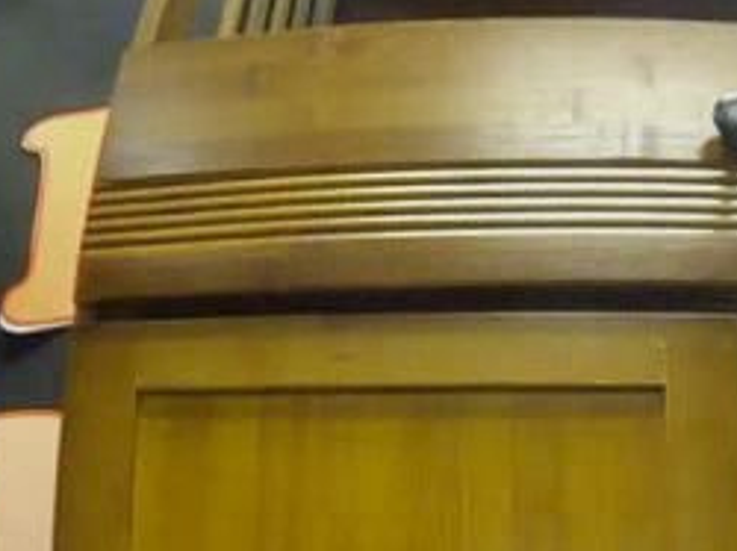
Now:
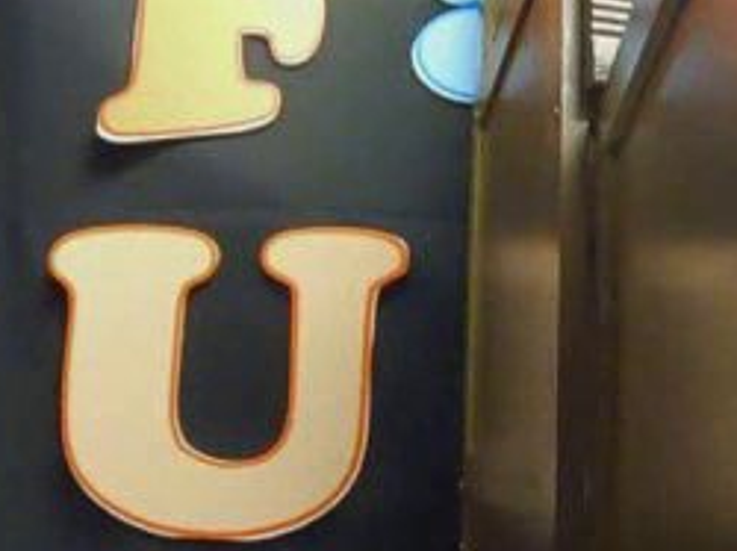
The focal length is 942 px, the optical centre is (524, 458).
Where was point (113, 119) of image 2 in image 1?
[12, 309]
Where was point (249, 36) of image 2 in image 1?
hidden
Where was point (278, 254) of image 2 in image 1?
hidden
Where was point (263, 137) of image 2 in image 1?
hidden
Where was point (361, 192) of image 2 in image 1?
hidden
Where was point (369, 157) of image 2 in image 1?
hidden
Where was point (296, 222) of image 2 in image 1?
hidden
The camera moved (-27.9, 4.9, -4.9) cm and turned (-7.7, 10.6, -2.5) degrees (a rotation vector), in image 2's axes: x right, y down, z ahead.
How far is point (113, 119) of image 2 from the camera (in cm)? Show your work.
Same point in image 1: (12, 309)
Lens distortion: too large to triangulate
Depth ≈ 78.0 cm
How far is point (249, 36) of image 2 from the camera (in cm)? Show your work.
Same point in image 1: hidden, so can't triangulate
Depth ≈ 80.5 cm
